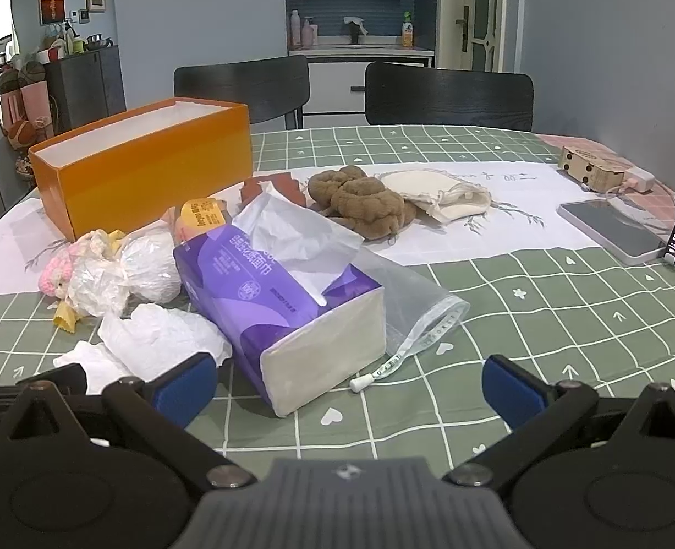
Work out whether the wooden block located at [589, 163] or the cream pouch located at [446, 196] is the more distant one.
the wooden block

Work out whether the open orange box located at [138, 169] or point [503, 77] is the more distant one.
point [503, 77]

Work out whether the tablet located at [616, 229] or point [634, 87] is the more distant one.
point [634, 87]

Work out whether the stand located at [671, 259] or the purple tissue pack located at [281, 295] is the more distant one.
the stand

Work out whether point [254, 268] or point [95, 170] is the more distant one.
point [95, 170]

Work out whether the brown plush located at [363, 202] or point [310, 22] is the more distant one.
point [310, 22]

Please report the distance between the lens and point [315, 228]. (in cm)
Its depth is about 25.5 cm.

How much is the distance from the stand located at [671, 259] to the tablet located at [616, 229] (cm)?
roughly 8.9 cm

